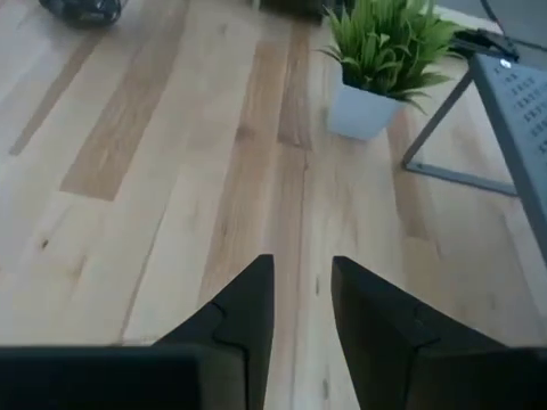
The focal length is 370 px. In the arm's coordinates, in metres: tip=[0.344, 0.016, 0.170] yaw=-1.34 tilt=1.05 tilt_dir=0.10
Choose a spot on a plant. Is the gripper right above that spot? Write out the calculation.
Plant: at (388, 46)
Where the gripper would land: (223, 398)
Gap right in the picture ≈ 0.109 m
Gap up in the picture ≈ 0.267 m
Picture right, in the arm's axes = (cos(yaw), sin(yaw)) = (cos(-1.34), sin(-1.34)) = (0.229, -0.973)
Picture up, in the arm's axes = (-sin(yaw), cos(yaw)) = (0.973, 0.229)
Move = gap right × picture right + gap up × picture up = 0.109 × (0.229, -0.973) + 0.267 × (0.973, 0.229) = (0.285, -0.045) m
New position = tip + move = (0.344, 0.016) + (0.285, -0.045) = (0.629, -0.029) m
Distance to move = √(0.285² + (-0.045)²) = 0.289 m
Lined up (within 0.02 m)? 0.289 ≥ 0.02, so no
